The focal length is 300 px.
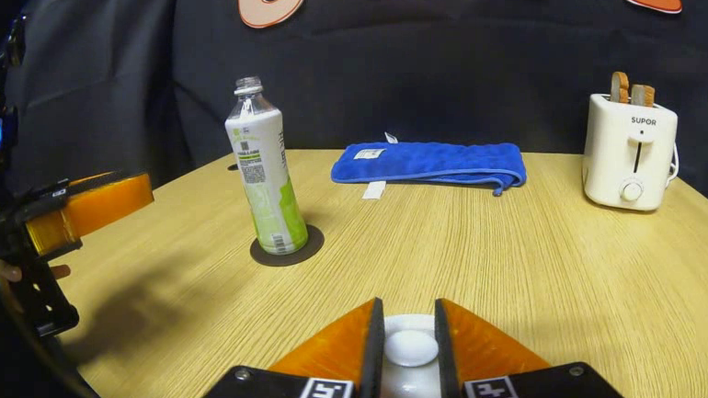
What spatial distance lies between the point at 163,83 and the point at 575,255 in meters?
1.081

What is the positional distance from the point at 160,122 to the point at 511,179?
2.902 ft

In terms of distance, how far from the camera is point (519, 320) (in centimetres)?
19.3

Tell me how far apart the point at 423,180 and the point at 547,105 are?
1.041ft

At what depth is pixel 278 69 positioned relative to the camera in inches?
27.18

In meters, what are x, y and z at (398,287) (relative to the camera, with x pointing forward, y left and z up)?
(0.264, -0.039, -0.095)

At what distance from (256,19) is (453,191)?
70.3 centimetres

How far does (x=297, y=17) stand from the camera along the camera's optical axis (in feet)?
1.884

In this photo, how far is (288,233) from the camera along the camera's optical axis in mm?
321

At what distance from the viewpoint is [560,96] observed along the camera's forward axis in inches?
17.36

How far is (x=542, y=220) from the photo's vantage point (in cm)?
32.6

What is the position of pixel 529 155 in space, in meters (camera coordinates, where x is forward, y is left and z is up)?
(0.546, -0.376, 0.102)

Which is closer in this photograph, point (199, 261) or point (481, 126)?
point (199, 261)

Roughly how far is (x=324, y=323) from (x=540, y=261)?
0.737ft

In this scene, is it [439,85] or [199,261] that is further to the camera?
[439,85]

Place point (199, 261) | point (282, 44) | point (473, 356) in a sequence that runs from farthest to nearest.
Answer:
point (282, 44) → point (199, 261) → point (473, 356)

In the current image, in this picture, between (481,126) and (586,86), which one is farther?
(481,126)

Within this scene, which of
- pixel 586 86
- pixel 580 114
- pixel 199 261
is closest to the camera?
pixel 199 261

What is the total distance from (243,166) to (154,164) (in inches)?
25.20

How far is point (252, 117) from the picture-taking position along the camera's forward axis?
0.249m

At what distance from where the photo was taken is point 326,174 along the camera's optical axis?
23.45 inches

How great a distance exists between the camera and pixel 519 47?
0.423 m

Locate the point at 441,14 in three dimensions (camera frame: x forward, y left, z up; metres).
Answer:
(0.449, -0.157, 0.411)
